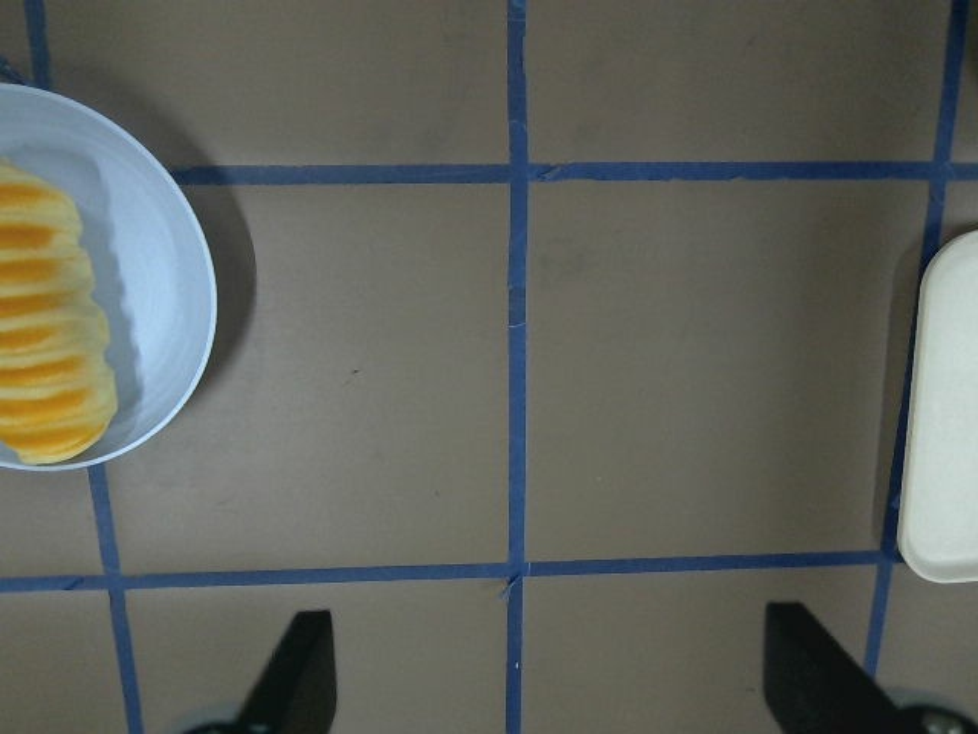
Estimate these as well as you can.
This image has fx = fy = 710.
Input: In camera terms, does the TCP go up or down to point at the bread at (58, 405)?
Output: up
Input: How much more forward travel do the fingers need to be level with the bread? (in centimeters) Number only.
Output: 20.2
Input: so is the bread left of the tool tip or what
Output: Yep.
